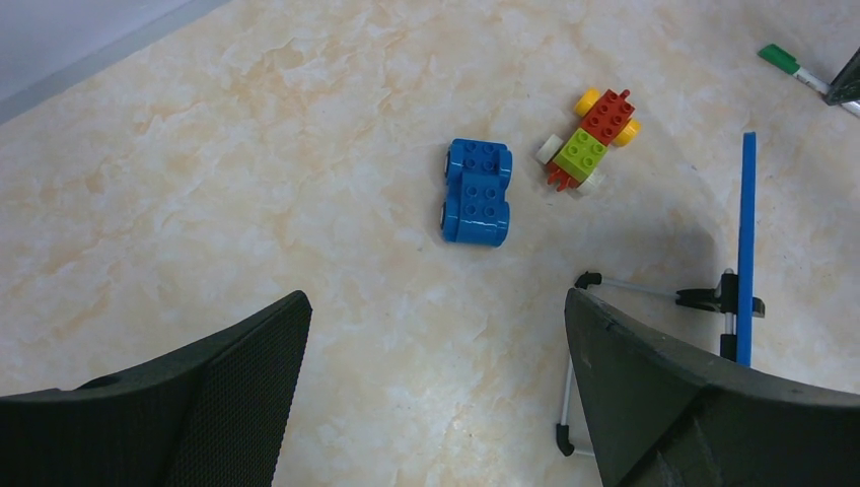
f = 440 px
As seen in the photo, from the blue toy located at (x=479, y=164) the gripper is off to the left.
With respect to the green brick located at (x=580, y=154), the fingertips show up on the left side of the frame.
